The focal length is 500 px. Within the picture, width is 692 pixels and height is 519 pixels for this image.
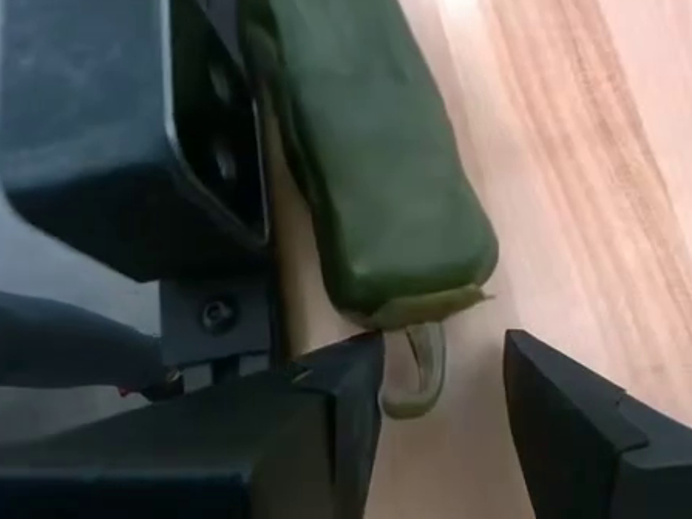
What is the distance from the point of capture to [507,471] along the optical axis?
0.357 ft

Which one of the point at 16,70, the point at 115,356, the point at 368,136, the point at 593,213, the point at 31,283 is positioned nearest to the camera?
the point at 16,70

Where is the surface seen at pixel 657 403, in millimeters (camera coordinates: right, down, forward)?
(72, 34, 109)

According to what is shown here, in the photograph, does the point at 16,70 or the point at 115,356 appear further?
the point at 115,356

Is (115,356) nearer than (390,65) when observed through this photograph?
No

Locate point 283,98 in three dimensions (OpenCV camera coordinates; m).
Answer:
(-0.013, -0.035, 0.111)

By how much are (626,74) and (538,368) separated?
0.316ft

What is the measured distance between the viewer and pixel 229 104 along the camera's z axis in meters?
0.102

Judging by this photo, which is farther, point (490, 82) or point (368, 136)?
point (490, 82)

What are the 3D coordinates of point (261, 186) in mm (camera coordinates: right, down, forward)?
(-18, -16, 114)

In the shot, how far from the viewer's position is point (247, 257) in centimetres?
10.5

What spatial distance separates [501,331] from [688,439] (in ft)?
0.189

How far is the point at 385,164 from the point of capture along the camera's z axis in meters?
0.094

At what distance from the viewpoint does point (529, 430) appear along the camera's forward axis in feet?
0.290

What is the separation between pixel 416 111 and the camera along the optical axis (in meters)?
0.100

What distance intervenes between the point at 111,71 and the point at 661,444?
0.089 meters

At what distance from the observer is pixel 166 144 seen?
7.3 cm

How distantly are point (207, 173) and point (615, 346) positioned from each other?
0.319 ft

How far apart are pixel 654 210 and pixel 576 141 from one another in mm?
27

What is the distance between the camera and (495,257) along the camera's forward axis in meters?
0.093

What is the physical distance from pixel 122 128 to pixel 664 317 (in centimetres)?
11.9

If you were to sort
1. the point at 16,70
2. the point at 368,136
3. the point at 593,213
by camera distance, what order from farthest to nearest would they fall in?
the point at 593,213
the point at 368,136
the point at 16,70

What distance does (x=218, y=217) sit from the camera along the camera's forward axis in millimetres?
89
